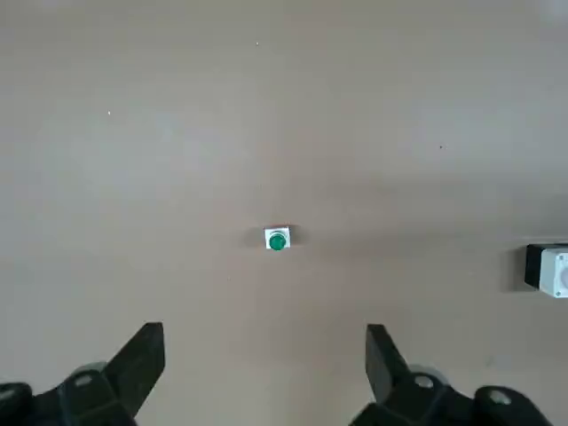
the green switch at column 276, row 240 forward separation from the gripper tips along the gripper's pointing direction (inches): 13.6
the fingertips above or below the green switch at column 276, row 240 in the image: below
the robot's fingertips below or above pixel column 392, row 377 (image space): above
